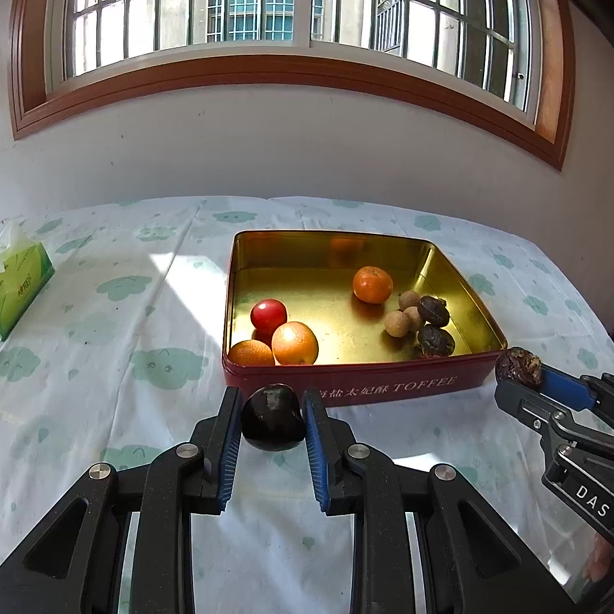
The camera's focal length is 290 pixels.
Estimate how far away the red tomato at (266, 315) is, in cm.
24.2
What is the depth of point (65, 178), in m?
0.56
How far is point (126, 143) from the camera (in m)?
0.52
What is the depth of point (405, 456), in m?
0.18
